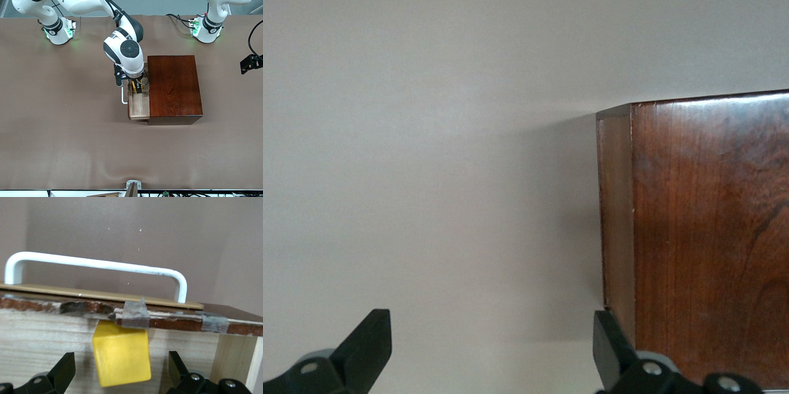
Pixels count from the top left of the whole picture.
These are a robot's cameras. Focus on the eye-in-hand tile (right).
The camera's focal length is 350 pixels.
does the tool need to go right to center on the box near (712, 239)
yes
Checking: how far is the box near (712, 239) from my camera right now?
37.3 cm
